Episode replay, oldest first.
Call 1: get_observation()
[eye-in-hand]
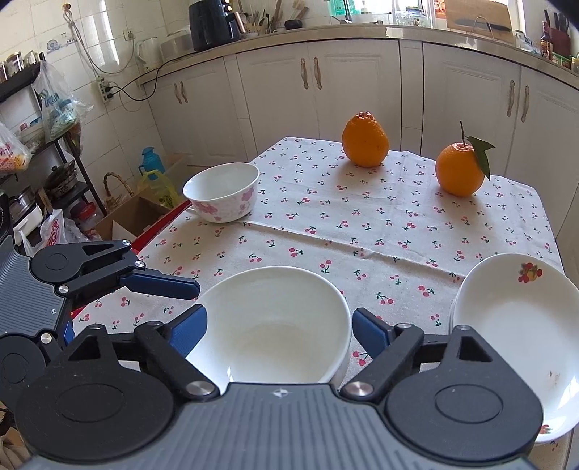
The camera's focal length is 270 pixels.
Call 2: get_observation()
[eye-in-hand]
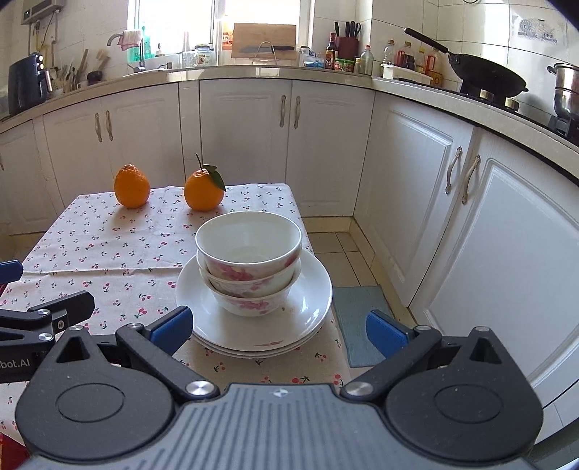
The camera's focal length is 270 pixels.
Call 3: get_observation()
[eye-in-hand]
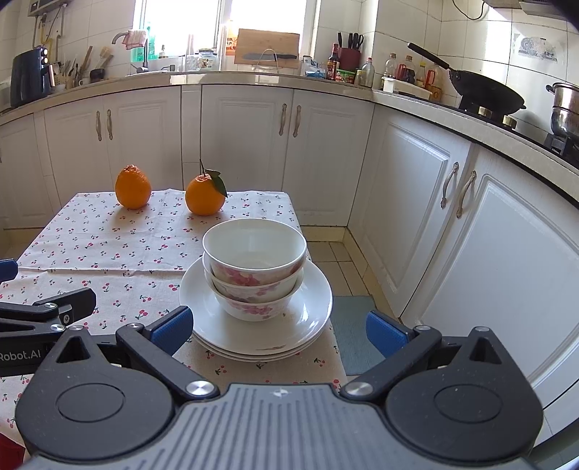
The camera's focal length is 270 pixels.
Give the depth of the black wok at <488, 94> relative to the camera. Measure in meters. 0.577
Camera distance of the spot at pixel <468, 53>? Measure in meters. 0.858
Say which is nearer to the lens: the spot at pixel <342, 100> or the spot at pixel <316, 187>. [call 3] spot at pixel <342, 100>
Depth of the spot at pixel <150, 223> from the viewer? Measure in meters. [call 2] 0.479
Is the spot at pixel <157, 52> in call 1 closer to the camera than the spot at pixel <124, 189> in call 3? No.
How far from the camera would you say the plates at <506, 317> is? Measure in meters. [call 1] 0.192
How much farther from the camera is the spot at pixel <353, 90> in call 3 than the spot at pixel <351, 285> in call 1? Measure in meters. 0.708
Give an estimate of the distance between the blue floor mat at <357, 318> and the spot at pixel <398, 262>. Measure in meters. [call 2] 0.273
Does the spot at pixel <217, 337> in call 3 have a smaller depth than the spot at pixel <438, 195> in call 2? Yes.
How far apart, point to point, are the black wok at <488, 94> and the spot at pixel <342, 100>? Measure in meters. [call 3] 0.628
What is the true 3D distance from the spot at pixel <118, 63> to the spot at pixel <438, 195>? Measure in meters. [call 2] 1.766
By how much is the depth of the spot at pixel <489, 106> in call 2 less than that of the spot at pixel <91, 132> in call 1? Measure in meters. 0.865
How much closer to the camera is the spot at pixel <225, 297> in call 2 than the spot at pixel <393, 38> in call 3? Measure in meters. 0.771
